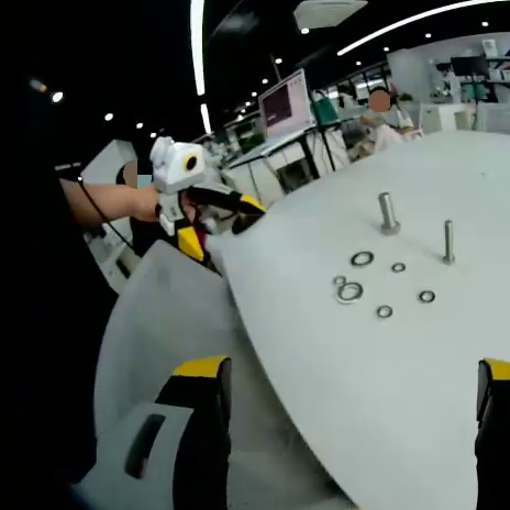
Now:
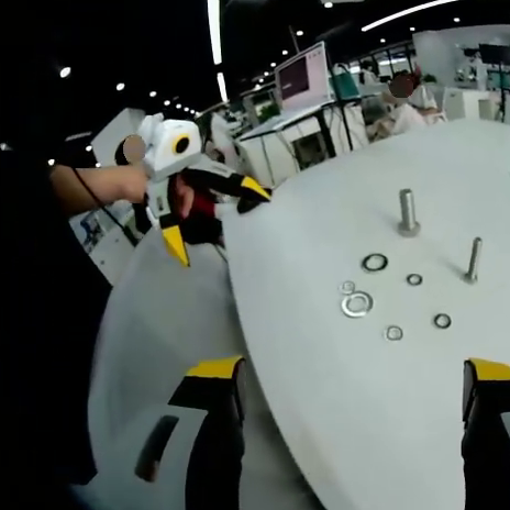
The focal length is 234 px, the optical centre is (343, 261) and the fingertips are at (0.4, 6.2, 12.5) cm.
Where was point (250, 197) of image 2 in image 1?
[247, 211]
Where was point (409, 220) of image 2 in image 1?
[389, 219]
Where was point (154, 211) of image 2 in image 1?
[168, 216]
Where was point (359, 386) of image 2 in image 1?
[357, 360]
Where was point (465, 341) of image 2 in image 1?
[450, 313]
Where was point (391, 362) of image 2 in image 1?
[384, 338]
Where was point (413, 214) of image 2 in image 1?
[393, 214]
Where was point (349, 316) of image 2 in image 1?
[343, 303]
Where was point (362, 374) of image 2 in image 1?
[358, 349]
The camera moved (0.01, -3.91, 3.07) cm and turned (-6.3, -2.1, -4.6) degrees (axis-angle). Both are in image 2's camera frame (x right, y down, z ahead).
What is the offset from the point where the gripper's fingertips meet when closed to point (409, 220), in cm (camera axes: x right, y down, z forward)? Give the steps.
Match in image 1: (389, 219)
Lens distortion: small
Corrected for the turn = (389, 219) rotated by (6.3, 2.1, 4.6) degrees = (404, 196)
Shift in y = 196 − 220 = -24 px
Pixels from centre = 196 − 261 = -65 px
Depth = (focal length × move down − pixels from centre × move ahead) / shift = (234 × (-3.91) − (-65) × 3.07) / (-24) = (-914.94 − (-199.55)) / (-24) = -715.39 / (-24) = 29.8 cm
Right of the camera ≈ 8.7 cm
Down from the camera ≈ -5.4 cm
Offset = (right, down, depth) − fingertips = (8.7, -5.4, 29.8) − (0.4, 6.2, 12.5) = (8.3, -11.6, 17.3) cm
Between the fingers? no
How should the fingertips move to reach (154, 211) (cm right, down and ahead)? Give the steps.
Match in image 1: (168, 216)
Lens distortion: too large to triangulate
Depth by eye ≈ 17.8 cm
Right of the camera ≈ -19.4 cm
Down from the camera ≈ -5.1 cm
Offset = (right, down, depth) − fingertips = (-19.4, -5.1, 17.8) − (0.4, 6.2, 12.5) = (-19.8, -11.3, 5.3) cm
Between the fingers? no
